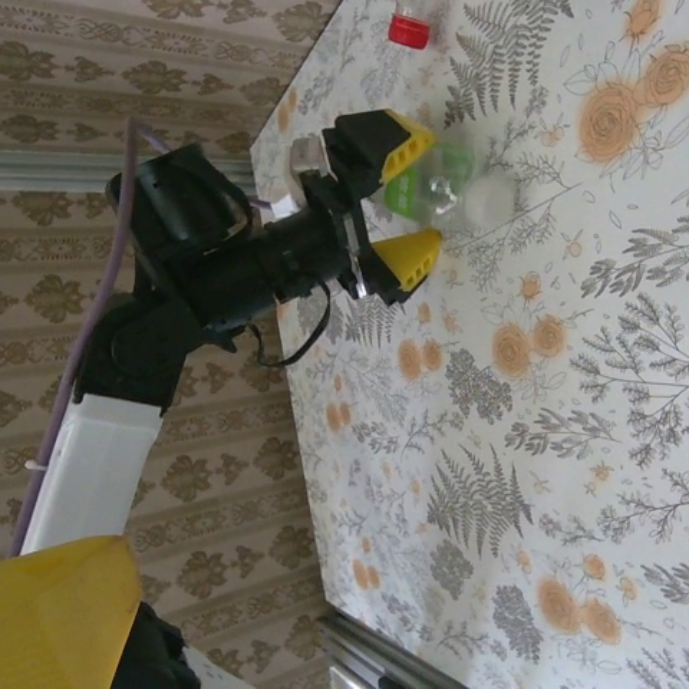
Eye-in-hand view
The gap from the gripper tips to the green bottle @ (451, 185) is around 0.385 meters.
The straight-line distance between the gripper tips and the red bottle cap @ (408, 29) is 0.443 meters.
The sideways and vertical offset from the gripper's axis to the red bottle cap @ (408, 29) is 0.002 meters right and 0.111 meters up.
